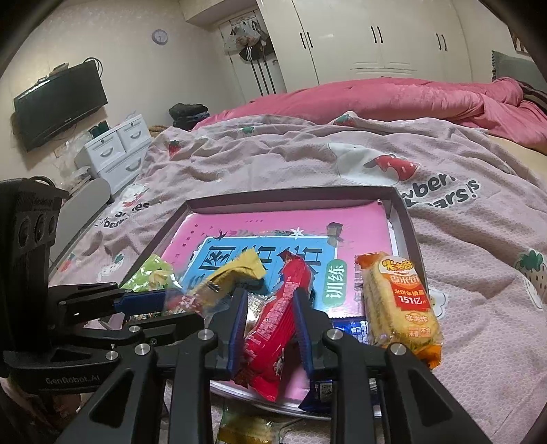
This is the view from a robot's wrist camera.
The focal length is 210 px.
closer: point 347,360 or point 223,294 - Point 347,360.
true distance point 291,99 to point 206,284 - 660 millimeters.
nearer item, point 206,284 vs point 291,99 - Point 206,284.
